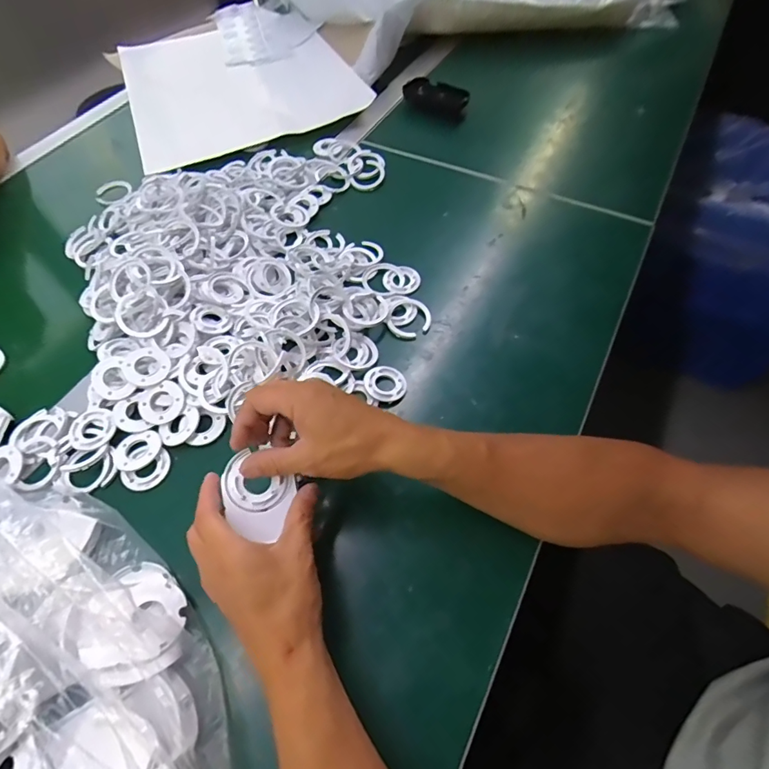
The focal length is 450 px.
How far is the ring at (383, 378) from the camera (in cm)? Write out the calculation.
Opposite edges: (363, 385), (406, 385)
True size: about 4.5 cm
Apparent size = 406 - 363 = 43 px
Depth = focal length * true size / apparent size = 450 * 4.5 / 43 = 47.1 cm
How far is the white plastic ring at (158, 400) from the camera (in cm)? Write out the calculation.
Opposite edges: (138, 403), (184, 403)
True size: about 4.7 cm
Apparent size = 184 - 138 = 46 px
Depth = focal length * true size / apparent size = 450 * 4.7 / 46 = 46.0 cm
